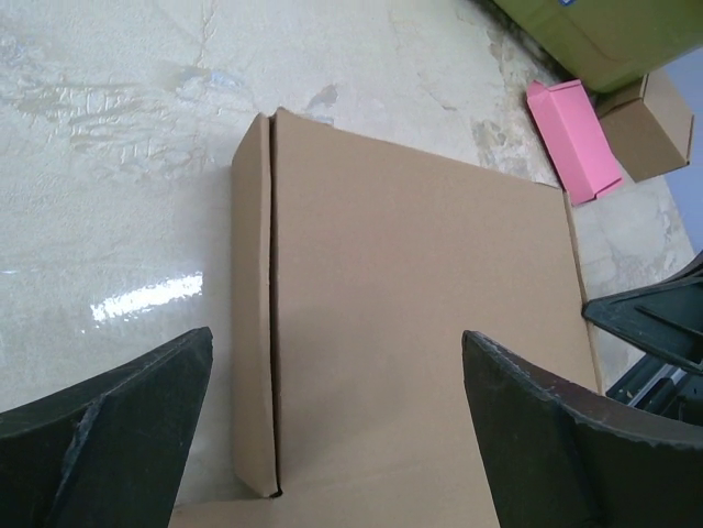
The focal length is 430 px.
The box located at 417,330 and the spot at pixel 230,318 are 10.8 cm apart.
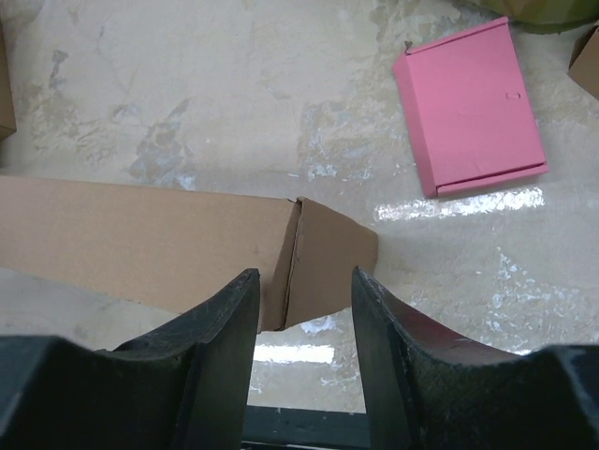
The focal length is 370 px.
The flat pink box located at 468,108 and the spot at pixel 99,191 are 27.2 cm apart.
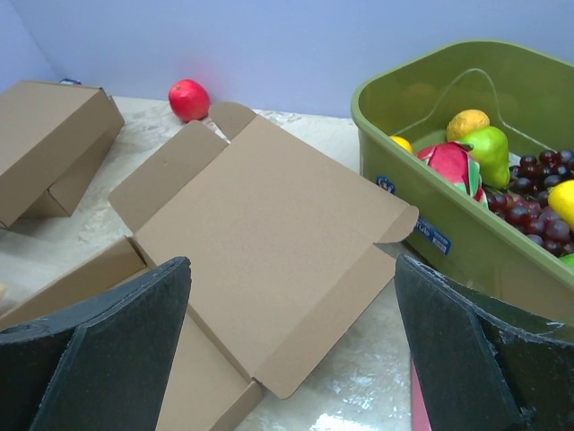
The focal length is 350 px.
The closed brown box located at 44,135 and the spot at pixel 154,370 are 54.1 cm apart.
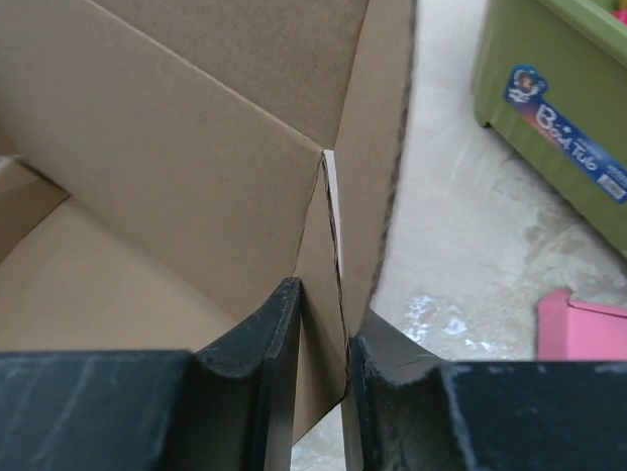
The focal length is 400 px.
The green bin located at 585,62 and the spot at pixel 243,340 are 25.8 cm apart.
